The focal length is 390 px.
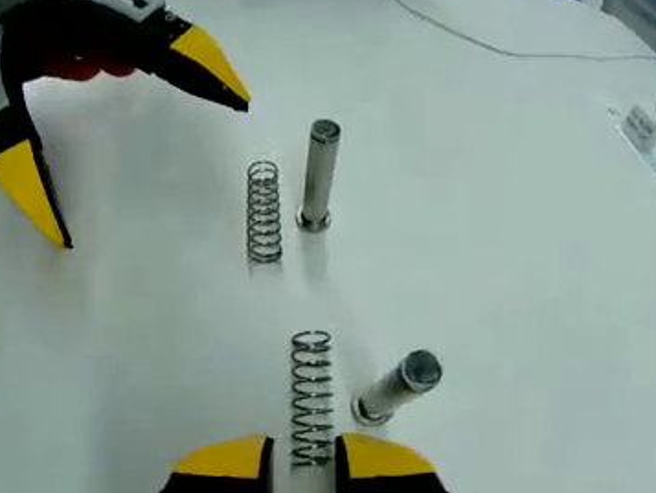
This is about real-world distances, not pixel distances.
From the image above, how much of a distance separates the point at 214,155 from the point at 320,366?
128 mm

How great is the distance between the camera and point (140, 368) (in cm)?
13.7

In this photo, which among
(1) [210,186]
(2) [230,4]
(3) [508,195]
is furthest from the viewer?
(2) [230,4]

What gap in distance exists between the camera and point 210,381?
5.48 inches

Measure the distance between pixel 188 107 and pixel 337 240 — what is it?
5.30 inches

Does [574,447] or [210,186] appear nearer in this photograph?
[574,447]

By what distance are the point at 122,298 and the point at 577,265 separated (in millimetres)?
241

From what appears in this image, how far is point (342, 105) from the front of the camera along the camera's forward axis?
241 mm

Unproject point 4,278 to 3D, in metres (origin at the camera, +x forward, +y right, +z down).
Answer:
(0.147, -0.164, 0.016)

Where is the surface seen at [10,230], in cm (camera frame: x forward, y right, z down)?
(16.2, -17.6, -1.0)

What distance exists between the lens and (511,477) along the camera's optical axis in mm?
128

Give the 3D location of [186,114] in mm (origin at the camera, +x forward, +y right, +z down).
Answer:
(223, -88, -83)

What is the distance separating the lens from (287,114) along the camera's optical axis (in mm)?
231

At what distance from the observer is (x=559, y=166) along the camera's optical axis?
0.789 feet

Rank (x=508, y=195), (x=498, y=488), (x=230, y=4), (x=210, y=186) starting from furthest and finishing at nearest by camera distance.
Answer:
(x=230, y=4) → (x=508, y=195) → (x=210, y=186) → (x=498, y=488)

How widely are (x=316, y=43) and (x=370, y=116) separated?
4.13 inches

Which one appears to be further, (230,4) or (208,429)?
(230,4)

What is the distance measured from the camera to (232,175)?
0.648ft

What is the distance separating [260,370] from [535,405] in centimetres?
12.3

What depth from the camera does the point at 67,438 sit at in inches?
4.54

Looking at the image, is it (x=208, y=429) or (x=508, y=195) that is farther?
(x=508, y=195)

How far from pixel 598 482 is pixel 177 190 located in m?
0.260

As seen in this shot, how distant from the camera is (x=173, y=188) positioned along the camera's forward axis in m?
0.189
